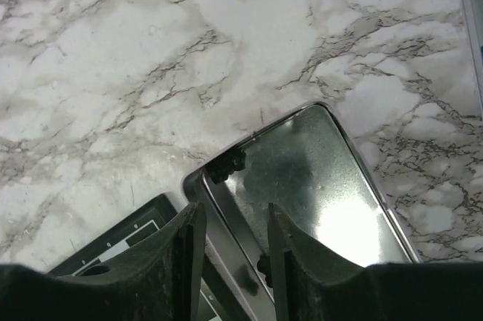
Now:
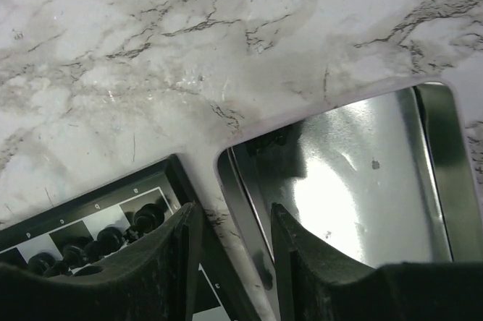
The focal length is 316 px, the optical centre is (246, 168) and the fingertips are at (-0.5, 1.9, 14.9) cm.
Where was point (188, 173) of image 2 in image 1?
[175, 206]
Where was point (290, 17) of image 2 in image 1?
[227, 78]
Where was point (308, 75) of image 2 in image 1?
[248, 116]
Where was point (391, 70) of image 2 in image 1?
[308, 100]
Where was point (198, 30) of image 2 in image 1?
[166, 100]
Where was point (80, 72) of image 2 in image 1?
[88, 145]
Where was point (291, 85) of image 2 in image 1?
[238, 125]
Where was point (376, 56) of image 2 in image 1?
[294, 92]
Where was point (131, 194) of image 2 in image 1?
[133, 230]
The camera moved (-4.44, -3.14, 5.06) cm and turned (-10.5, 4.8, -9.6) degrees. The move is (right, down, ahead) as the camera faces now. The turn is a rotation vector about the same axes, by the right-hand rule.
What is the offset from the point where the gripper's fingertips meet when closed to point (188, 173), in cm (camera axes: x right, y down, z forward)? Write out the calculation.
Same point in image 1: (175, 206)
Lens distortion: small
Without the rotation = (175, 206) rotated by (10.5, -4.8, 9.6) degrees = (146, 133)
Parallax in x = 146 - 188 = -42 px
Pixels from centre = 146 - 246 = -100 px
Depth = (focal length * move right - pixels from centre * move ahead) / parallax = (316 * (-4.44) - (-100) * 5.06) / (-42) = (-1403.04 - (-506)) / (-42) = -897.04 / (-42) = 21.4 cm
Right of the camera = (x - centre x) * depth / focal length = (188 - 246) * 21.4 / 316 = -3.9 cm
Down from the camera = (y - centre y) * depth / focal length = (173 - 168) * 21.4 / 316 = 0.3 cm
Offset = (right, down, depth) - fingertips = (-3.9, 0.3, 21.4) - (-0.5, 1.9, 14.9) = (-3.4, -1.6, 6.5) cm
Between the fingers? no
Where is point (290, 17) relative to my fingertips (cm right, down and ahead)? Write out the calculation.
Same point in image 1: (227, 78)
Lens distortion: small
Without the rotation = (227, 78) rotated by (10.5, -4.8, 9.6) degrees = (220, 6)
Parallax in x = 220 - 290 = -70 px
Pixels from centre = 220 - 246 = -26 px
Depth = (focal length * move right - pixels from centre * move ahead) / parallax = (316 * (-4.44) - (-26) * 5.06) / (-70) = (-1403.04 - (-131.56)) / (-70) = -1271.48 / (-70) = 18.2 cm
Right of the camera ~ 2.5 cm
Down from the camera ~ -8.8 cm
Offset = (right, down, depth) - fingertips = (2.5, -8.8, 18.2) - (-0.5, 1.9, 14.9) = (3.0, -10.7, 3.3) cm
Between the fingers? no
